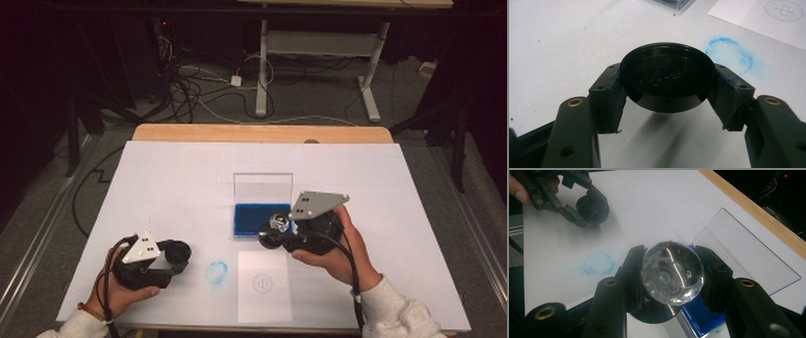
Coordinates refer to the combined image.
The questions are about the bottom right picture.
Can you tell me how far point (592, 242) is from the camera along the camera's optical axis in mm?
278

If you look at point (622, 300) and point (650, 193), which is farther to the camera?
point (650, 193)

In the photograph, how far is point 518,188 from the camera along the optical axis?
211 millimetres

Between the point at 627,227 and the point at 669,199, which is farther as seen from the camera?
the point at 669,199

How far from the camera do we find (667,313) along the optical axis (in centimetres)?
10.1

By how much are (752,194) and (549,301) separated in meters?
1.90

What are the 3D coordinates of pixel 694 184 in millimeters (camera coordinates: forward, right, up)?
(454, 113, 208)

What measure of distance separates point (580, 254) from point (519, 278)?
0.583 feet

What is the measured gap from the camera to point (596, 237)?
0.28m

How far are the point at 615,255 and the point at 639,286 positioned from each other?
198mm

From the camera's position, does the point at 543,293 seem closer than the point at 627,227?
Yes

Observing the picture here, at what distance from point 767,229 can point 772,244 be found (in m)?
0.05

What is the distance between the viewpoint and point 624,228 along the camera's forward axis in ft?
1.01

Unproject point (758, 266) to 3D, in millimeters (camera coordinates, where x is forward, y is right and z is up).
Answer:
(212, 142, -17)

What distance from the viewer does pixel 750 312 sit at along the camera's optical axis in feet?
0.18

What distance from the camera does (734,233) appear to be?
0.23 metres

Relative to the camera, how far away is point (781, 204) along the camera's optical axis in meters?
1.61
